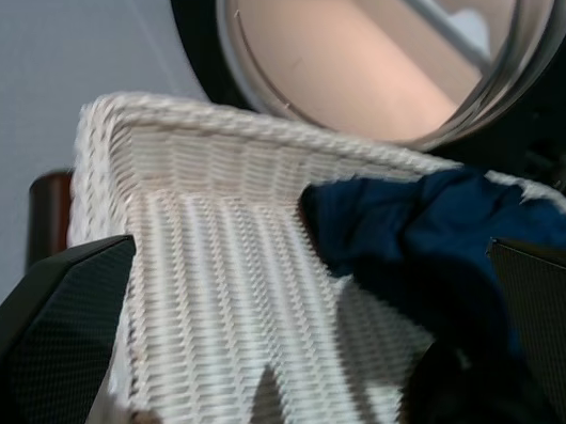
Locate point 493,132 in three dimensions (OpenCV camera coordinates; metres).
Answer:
(0.200, -0.075, 0.404)

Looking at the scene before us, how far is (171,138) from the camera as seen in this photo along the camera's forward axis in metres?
0.260

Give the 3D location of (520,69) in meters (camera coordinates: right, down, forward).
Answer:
(0.201, -0.120, 0.359)

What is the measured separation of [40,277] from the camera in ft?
0.252

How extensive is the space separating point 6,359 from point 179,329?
0.176 meters

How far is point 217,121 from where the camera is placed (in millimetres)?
264

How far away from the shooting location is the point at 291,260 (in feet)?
0.972

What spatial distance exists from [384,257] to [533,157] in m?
0.212

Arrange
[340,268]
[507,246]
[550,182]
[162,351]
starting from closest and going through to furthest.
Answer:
[507,246] → [162,351] → [340,268] → [550,182]

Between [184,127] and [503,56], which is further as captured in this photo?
[503,56]

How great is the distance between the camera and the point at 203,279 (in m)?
0.255

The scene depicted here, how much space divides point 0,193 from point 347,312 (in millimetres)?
537

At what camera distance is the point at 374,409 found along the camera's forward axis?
255 mm

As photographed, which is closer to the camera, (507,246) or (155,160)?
(507,246)

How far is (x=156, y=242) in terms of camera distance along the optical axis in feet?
0.829

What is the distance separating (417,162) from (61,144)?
1.849ft

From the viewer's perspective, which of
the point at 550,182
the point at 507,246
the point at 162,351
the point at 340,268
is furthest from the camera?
the point at 550,182

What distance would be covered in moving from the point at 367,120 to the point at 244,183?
0.622 ft

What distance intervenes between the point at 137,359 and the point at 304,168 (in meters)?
0.173

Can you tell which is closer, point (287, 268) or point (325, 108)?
point (287, 268)

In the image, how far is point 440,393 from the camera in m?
0.246

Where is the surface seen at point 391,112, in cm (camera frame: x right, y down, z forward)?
(10.9, -10.0, 42.6)

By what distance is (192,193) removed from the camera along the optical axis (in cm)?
28.9
